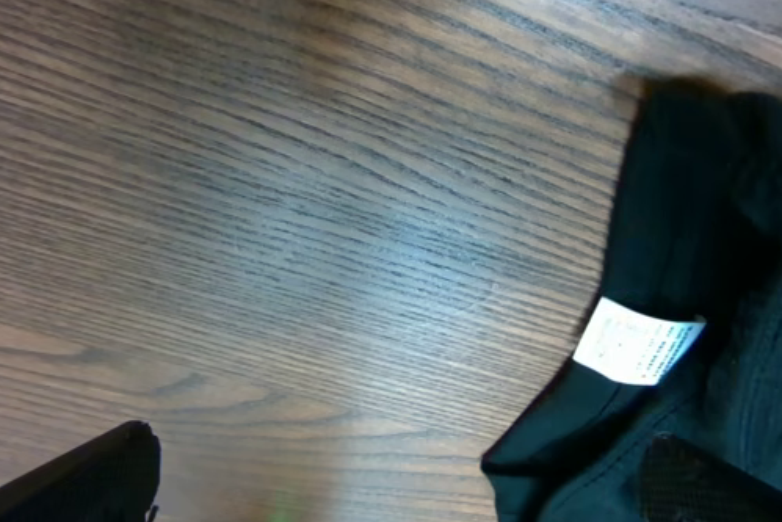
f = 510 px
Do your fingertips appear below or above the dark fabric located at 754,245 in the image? below
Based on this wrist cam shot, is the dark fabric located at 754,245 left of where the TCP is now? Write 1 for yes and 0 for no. 0
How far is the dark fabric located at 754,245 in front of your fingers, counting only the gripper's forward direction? 6.1 centimeters
